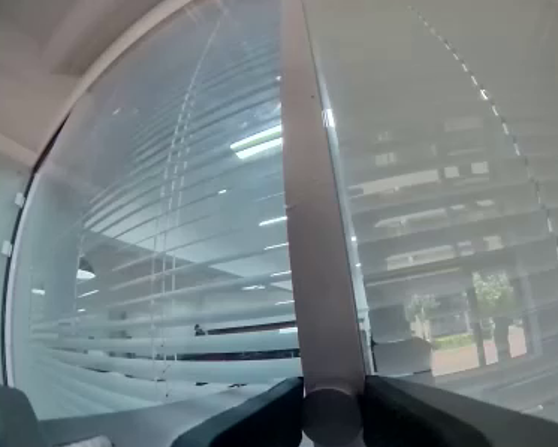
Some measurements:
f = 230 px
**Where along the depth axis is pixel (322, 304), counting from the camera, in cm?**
11.0 cm

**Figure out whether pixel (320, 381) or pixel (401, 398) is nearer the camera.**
pixel (401, 398)

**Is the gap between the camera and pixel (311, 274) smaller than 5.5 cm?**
no

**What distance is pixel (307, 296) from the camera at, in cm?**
11.4 cm

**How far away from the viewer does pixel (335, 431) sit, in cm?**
8.2 cm

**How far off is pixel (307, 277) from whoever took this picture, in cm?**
11.7 cm

